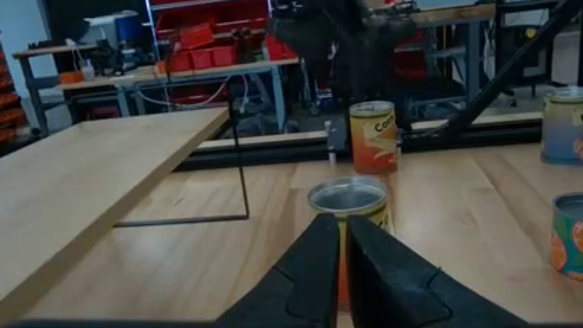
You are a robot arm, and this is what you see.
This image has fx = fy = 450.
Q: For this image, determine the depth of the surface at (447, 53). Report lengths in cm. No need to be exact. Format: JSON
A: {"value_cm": 241}
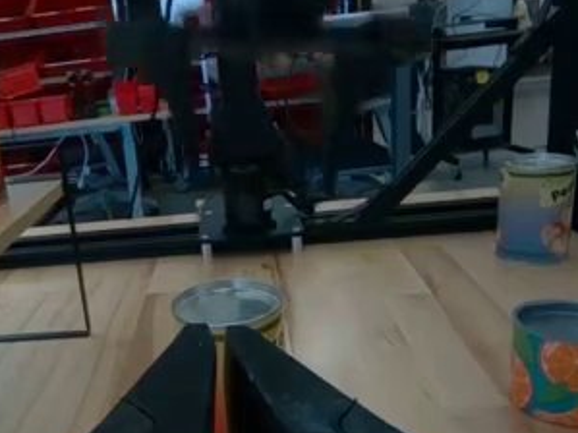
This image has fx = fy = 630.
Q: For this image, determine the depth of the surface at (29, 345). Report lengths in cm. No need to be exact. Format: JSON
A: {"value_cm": 54}
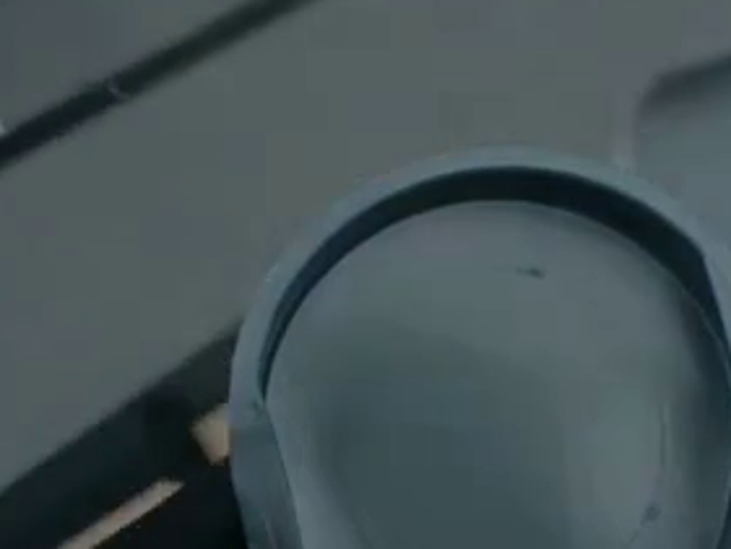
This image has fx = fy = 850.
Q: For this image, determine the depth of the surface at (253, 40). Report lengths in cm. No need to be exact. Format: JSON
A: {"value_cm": 162}
